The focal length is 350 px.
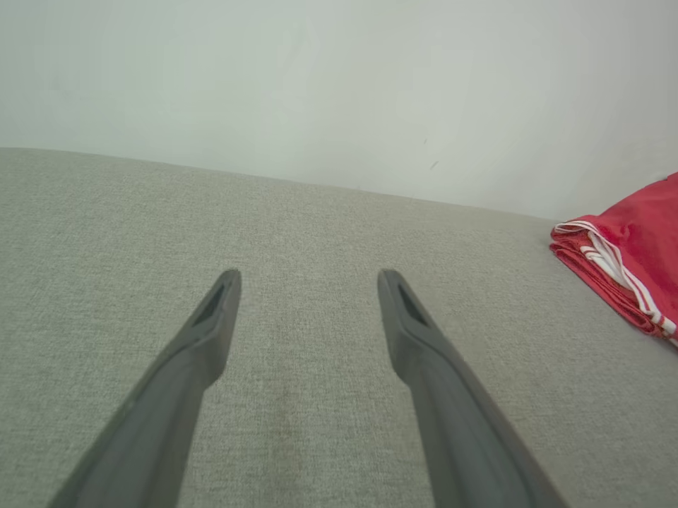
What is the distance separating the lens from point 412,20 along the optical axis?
1.484 ft

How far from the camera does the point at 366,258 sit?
10.92 inches

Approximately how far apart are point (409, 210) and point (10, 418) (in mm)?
359

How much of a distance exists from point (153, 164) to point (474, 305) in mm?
338

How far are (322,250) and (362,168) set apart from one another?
33.0cm

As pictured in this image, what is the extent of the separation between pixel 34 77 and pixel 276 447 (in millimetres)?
548

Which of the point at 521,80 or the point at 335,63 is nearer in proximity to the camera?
the point at 335,63

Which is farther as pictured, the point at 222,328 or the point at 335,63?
the point at 335,63

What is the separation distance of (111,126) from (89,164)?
181 mm

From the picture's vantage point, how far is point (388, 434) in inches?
6.75

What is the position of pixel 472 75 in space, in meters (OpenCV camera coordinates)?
(0.196, -0.263, 0.514)

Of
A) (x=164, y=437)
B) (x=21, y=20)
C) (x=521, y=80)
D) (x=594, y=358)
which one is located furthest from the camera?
(x=521, y=80)

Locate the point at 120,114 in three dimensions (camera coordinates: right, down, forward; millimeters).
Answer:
(-307, -197, 442)

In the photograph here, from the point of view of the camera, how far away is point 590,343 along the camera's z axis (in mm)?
268

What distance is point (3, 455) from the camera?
12.0 centimetres

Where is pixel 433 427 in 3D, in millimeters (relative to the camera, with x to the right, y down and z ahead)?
(18, 33, 67)

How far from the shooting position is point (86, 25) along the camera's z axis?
1.230 feet

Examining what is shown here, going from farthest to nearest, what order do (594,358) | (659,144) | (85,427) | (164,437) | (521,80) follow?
1. (659,144)
2. (521,80)
3. (594,358)
4. (85,427)
5. (164,437)

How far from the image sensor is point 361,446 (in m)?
0.164

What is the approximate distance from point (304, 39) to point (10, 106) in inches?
16.22

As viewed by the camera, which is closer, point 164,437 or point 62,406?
point 164,437

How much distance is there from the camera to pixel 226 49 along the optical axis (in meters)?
0.425

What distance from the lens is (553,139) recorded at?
0.606 meters
